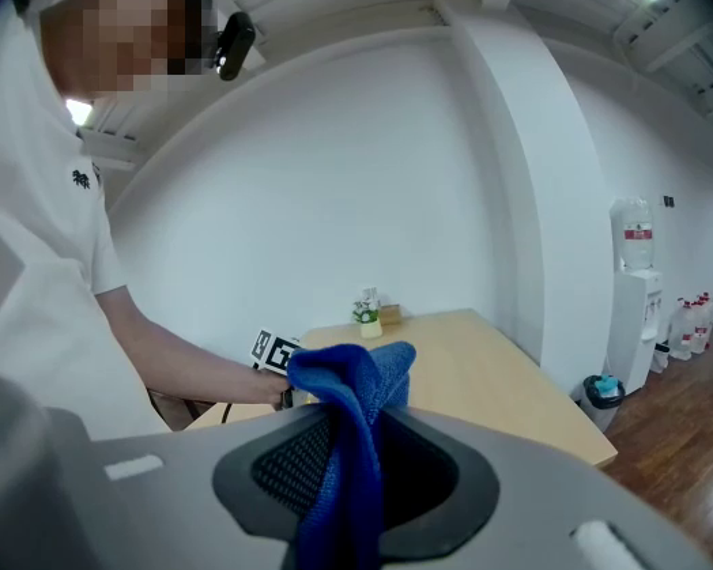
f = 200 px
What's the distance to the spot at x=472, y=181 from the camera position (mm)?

I'd say 996 mm.

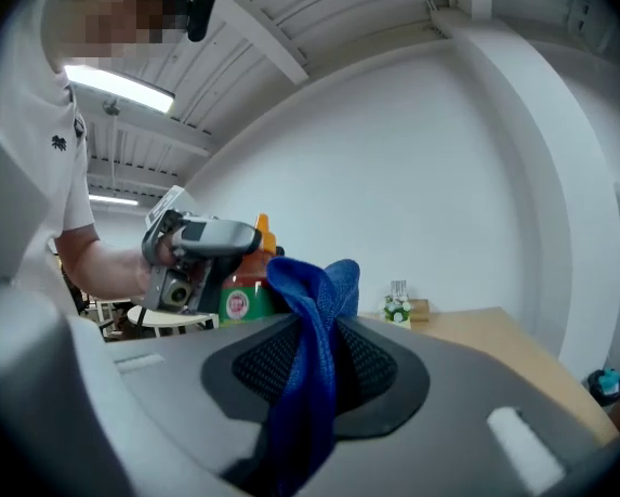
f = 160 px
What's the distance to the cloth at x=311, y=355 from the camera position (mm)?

I'd say 100 mm.

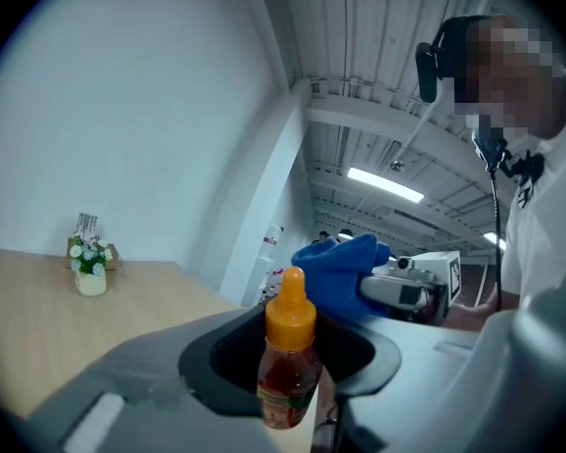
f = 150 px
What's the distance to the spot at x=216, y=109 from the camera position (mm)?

I'd say 766 mm.

